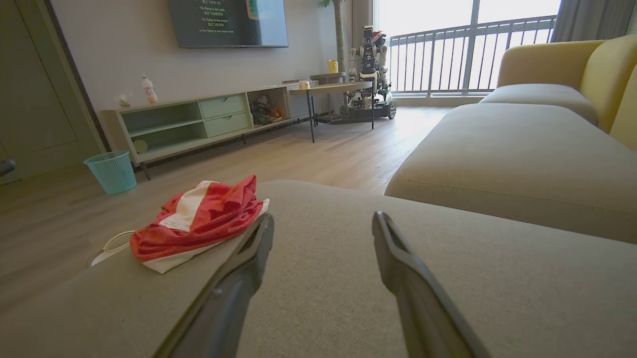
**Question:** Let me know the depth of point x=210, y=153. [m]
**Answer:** Maybe 2.22 m.

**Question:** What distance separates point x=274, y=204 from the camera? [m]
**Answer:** Estimated at 0.45 m.

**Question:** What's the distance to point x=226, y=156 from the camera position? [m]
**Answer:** 2.06 m, roughly.

